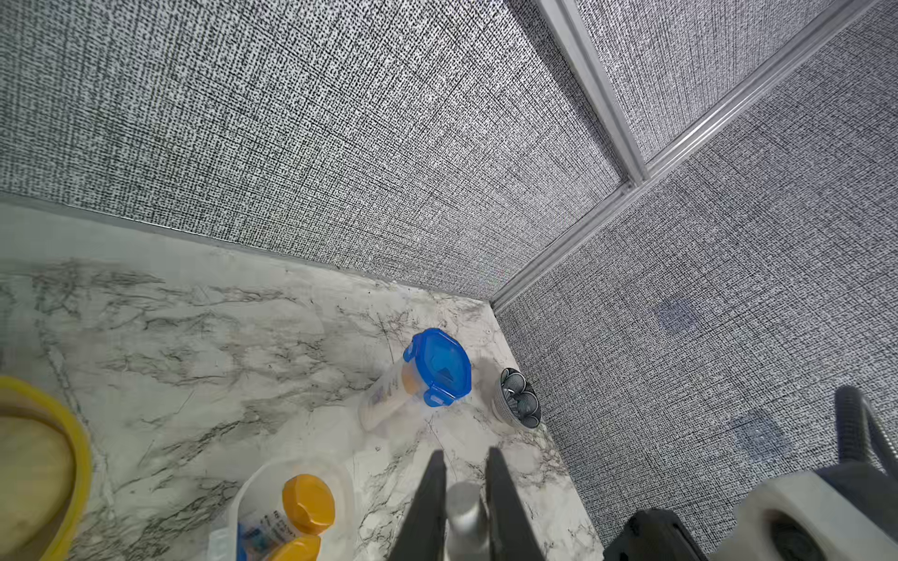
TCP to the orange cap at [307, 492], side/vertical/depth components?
About 4.2 inches left, 5.1 inches down and 2.8 inches forward.
